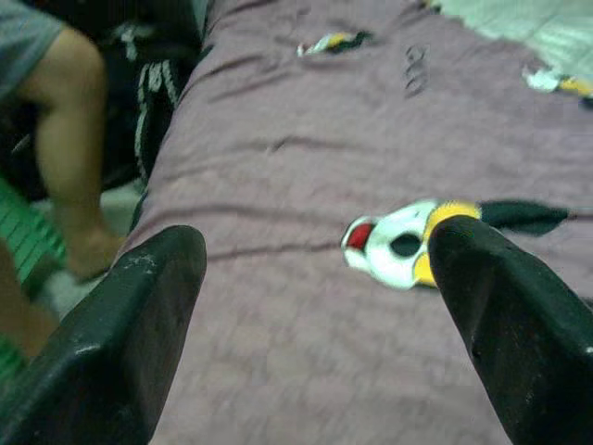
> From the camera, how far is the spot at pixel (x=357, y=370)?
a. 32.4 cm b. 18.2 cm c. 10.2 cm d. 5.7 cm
b
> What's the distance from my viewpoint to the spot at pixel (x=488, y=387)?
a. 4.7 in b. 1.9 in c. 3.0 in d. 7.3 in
c
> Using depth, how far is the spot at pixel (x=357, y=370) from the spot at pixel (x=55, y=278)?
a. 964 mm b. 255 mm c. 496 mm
a
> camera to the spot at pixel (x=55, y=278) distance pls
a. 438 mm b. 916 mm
b
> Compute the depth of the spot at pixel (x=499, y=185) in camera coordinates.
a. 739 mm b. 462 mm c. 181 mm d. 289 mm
d
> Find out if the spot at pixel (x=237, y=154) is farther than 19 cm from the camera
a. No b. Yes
b
